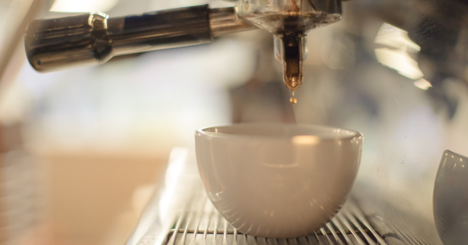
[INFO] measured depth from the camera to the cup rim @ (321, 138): 22.6 centimetres
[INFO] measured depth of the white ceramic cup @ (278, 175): 22.5 centimetres
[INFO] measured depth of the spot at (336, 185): 23.4 centimetres
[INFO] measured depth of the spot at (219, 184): 23.9 centimetres
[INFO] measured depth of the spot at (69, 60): 26.3 centimetres
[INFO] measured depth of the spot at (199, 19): 26.2 centimetres
